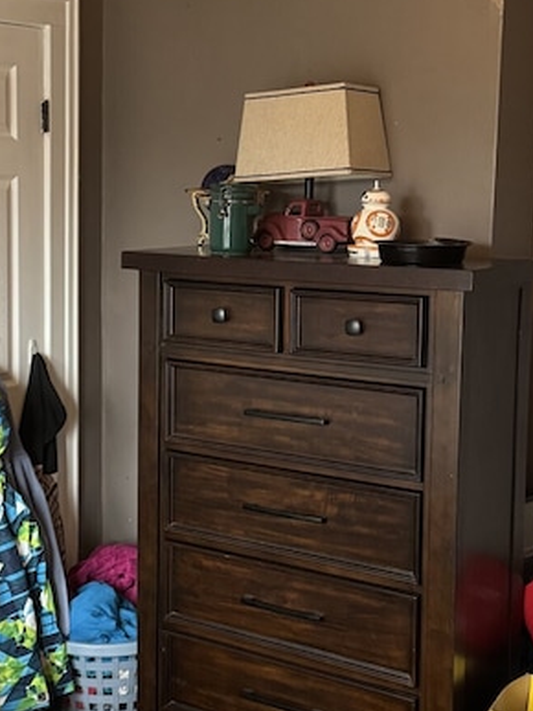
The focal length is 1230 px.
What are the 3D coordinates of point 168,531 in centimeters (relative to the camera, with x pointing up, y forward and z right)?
(-45, 313, -25)

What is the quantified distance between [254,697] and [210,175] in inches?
55.1

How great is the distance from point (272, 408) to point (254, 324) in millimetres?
205

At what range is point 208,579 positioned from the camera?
3.09 metres

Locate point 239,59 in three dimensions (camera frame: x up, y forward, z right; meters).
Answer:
(0.85, 3.49, -0.08)

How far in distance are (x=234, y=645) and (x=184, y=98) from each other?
1.58 metres

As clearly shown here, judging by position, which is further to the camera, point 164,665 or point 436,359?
point 164,665

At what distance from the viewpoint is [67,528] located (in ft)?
12.3

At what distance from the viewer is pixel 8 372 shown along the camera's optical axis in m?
3.45

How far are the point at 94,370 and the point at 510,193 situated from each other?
139 cm

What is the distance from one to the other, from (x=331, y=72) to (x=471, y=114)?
16.8 inches

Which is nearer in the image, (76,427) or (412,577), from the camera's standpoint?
(412,577)

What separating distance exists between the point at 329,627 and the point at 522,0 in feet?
5.38

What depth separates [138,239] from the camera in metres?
3.74

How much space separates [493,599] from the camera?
2993mm

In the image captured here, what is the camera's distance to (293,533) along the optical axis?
295 cm

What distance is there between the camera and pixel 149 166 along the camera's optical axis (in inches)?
145

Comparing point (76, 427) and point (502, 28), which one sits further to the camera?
point (76, 427)

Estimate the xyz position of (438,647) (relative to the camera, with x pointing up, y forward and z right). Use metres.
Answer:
(-0.65, 2.79, 0.38)

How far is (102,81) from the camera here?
12.3ft

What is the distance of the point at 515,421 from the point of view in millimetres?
2999
